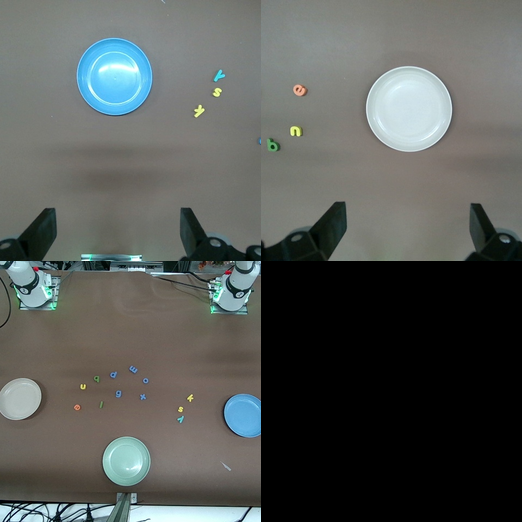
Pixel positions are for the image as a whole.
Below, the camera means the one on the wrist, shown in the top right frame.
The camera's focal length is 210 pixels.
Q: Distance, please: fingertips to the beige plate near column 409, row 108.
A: The gap is 36.1 centimetres.
